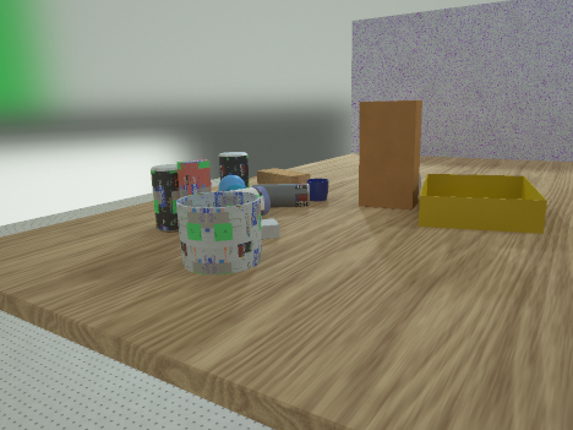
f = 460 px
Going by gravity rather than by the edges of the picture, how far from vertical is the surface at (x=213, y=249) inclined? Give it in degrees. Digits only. 2
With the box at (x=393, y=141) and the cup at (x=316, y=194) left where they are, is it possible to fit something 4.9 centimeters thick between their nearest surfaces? yes
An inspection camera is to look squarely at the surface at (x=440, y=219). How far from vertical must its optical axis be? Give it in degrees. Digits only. 90
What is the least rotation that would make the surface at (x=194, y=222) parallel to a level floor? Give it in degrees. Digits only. 89
